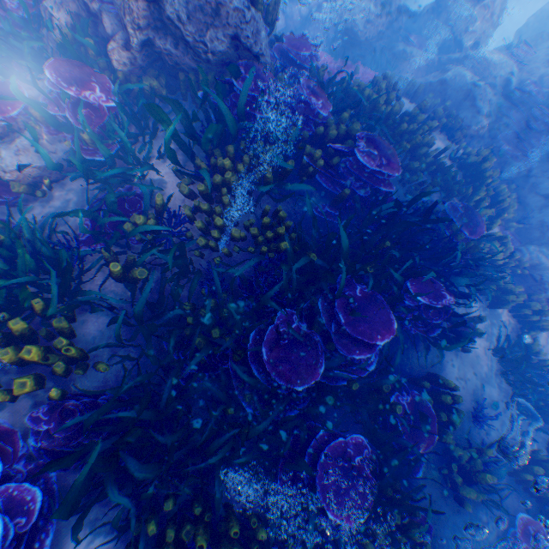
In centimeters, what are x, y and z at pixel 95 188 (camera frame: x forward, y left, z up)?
(479, 312, 150)

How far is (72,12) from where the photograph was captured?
199 inches

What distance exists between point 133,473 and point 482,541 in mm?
6113

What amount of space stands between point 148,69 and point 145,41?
0.60 metres

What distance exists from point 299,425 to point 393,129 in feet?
23.3

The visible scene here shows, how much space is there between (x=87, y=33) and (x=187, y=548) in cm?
826

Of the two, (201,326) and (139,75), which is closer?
(201,326)

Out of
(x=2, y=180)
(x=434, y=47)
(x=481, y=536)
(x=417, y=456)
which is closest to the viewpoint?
(x=417, y=456)

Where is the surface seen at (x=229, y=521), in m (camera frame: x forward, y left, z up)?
(3.39, 0.56, -3.04)

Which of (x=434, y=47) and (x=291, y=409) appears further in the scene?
(x=434, y=47)

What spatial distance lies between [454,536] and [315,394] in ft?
11.8

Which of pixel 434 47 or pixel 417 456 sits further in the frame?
pixel 434 47

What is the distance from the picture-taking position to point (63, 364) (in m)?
3.28

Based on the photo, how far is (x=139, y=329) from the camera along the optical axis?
4.22 meters

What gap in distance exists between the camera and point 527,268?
8164 mm

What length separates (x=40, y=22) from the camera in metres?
5.23

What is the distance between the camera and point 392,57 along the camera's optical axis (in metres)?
12.1

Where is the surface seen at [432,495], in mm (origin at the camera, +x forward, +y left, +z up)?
(4906, -2829, -3948)

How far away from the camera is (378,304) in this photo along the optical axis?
173 inches

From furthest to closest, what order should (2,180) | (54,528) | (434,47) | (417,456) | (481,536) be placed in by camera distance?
(434,47), (481,536), (2,180), (417,456), (54,528)

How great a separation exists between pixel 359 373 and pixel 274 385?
154 cm

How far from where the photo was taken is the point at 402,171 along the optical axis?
6.75 meters

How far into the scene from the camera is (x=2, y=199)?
4.43 metres
